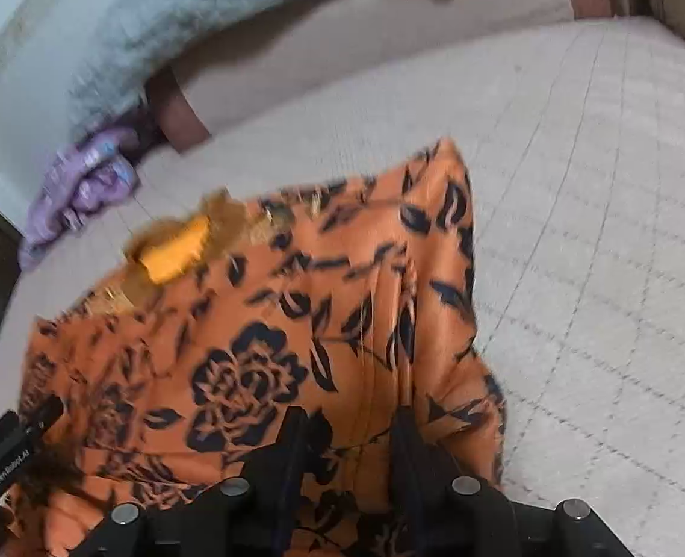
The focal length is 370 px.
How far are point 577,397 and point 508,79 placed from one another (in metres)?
0.310

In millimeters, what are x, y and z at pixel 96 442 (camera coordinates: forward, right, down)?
(202, -176, 111)

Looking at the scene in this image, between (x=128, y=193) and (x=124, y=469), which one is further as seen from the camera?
(x=128, y=193)

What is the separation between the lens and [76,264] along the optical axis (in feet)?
1.577

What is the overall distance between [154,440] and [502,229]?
238mm

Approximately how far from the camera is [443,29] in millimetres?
431

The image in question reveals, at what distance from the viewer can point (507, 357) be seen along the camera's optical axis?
15.8 centimetres

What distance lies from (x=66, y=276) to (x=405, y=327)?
0.573m

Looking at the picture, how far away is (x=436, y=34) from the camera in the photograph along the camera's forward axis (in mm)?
437

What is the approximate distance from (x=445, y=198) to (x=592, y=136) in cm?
14.9

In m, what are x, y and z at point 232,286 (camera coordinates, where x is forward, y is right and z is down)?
(0.232, -0.071, 0.005)

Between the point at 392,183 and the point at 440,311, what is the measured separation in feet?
0.317

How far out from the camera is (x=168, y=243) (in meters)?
0.329

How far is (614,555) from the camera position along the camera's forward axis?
0.138 feet

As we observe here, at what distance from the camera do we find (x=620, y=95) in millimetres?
231

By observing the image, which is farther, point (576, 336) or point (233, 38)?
point (233, 38)

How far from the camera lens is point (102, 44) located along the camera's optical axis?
0.398m

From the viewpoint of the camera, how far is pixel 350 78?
45.3 cm

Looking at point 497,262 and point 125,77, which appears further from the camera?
point 125,77

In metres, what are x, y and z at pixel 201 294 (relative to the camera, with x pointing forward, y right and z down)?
(0.244, -0.098, 0.010)

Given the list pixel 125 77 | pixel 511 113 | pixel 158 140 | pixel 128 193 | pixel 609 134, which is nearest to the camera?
pixel 609 134

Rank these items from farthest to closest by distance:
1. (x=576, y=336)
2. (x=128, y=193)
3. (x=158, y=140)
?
(x=158, y=140), (x=128, y=193), (x=576, y=336)

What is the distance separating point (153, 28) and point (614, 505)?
642mm
